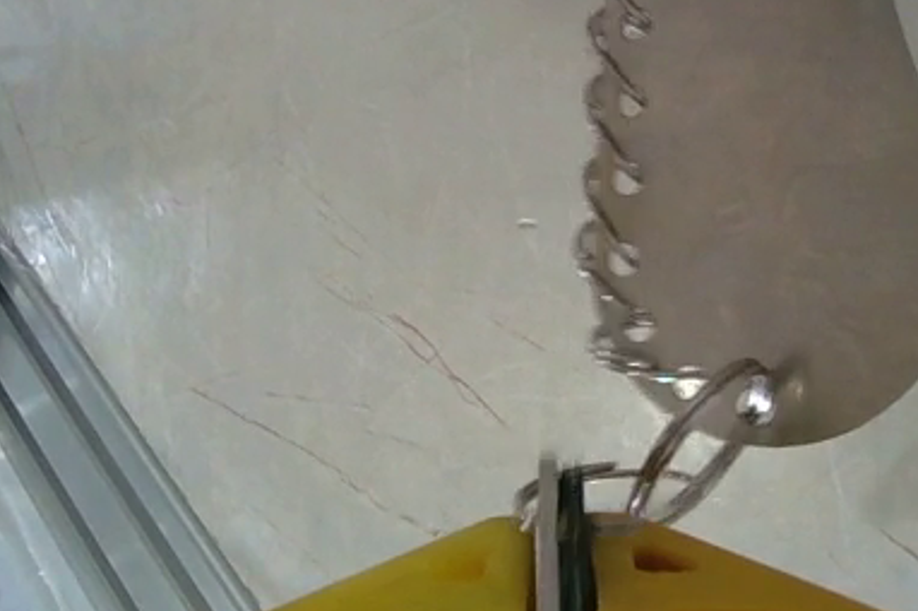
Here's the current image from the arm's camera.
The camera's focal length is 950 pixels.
I'm trying to aim at the flat silver plate located at (794,42) — tell me the sideways and up/down shift. Report lengths in millimetres. No need to be exact.
right by 33, up by 36
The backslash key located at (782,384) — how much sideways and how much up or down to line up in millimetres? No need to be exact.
Not found.
